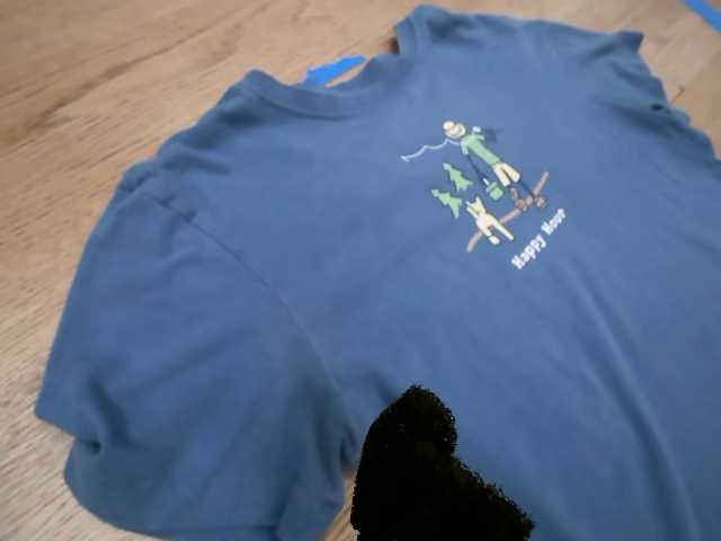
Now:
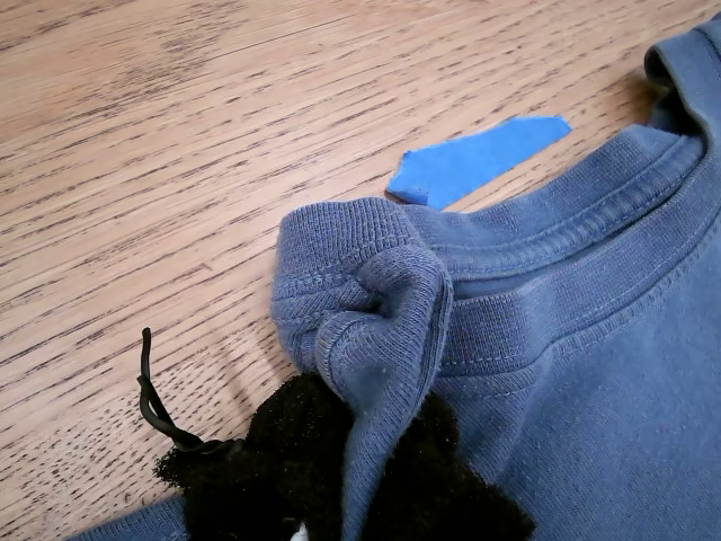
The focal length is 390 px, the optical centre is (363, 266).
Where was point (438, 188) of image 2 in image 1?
[320, 79]
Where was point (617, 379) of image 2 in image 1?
[378, 123]
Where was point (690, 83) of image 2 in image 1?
[402, 36]
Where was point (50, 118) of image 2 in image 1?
[194, 67]
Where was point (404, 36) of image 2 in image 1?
[303, 32]
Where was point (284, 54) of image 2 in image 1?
[261, 42]
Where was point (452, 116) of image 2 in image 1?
[323, 57]
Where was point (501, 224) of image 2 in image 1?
[341, 86]
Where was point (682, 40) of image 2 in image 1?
[401, 22]
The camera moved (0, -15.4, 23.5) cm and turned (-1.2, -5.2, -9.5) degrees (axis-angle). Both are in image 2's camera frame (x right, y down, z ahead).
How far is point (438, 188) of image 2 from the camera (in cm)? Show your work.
Match in image 1: (320, 79)
Lens distortion: small
With the camera's turn undone = (320, 79) rotated by (1.2, 5.2, 9.5) degrees = (387, 68)
Parallax in y = 68 - 188 = -120 px
Pixels from centre = 68 - 266 = -198 px
Depth = (focal length · move down - pixels from centre · move ahead) / parallax = (390 · (-15.4) - (-198) · 23.5) / (-120) = (-6006 - (-4653)) / (-120) = -1353 / (-120) = 11.3 cm
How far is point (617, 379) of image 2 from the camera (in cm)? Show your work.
Match in image 1: (378, 123)
Lens distortion: small
With the camera's turn undone = (378, 123) rotated by (1.2, 5.2, 9.5) degrees = (438, 120)
Parallax in y = 120 - 379 = -259 px
Pixels from centre = 120 - 266 = -146 px
Depth = (focal length · move down - pixels from centre · move ahead) / parallax = (390 · (-15.4) - (-146) · 23.5) / (-259) = (-6006 - (-3431)) / (-259) = -2575 / (-259) = 9.9 cm
